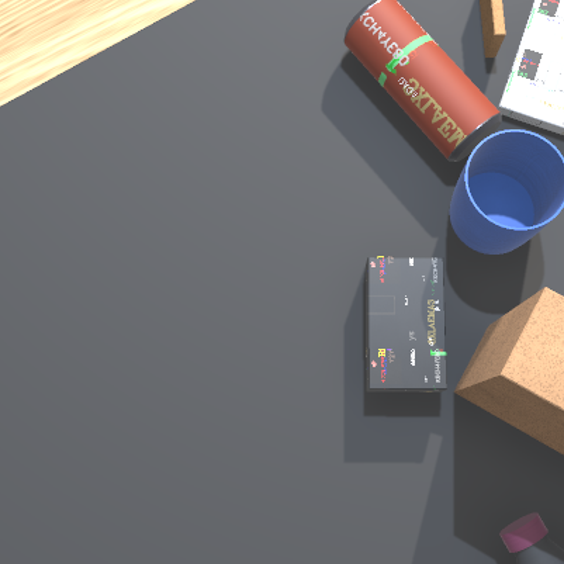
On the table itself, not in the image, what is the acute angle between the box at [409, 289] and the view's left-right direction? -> 89°.
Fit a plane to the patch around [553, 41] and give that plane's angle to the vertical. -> 90°.
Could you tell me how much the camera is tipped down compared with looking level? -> 79°.
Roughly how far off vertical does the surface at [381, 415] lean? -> 90°.
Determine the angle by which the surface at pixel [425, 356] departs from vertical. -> 90°.
